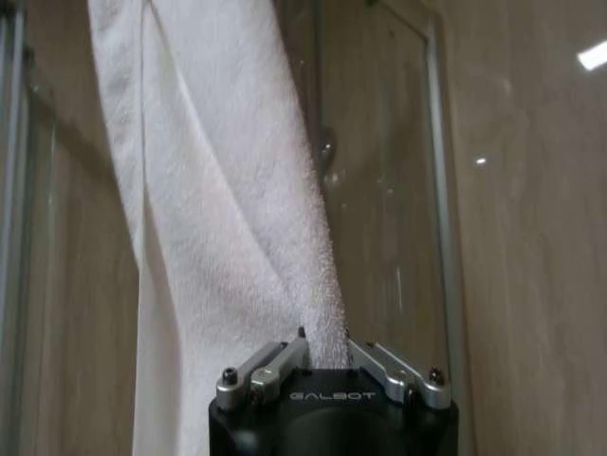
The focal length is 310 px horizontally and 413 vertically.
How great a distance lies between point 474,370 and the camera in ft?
1.54

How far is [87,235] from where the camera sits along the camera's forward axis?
2.685ft

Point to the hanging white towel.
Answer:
(218, 229)

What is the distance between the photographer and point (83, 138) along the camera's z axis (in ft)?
2.62

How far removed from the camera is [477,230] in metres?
0.43

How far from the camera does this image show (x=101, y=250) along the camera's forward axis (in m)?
0.81

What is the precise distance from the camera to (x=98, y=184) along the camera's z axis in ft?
2.67

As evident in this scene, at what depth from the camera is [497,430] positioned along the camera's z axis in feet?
1.50

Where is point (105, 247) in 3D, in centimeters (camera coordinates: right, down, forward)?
(-52.9, 3.3, 80.8)

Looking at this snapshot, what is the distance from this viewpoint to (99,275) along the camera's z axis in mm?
804
